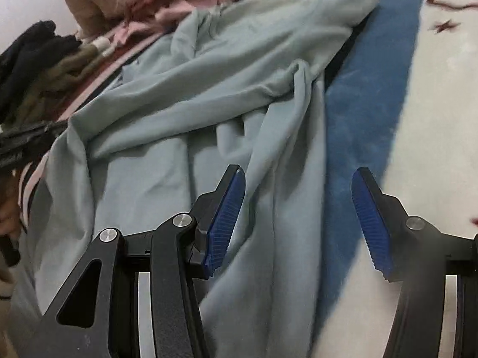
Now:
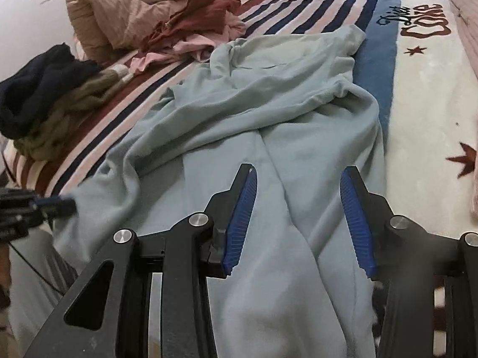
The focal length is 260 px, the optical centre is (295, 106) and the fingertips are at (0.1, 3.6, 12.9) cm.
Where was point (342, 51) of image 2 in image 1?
[329, 18]
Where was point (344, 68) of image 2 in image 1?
[326, 44]
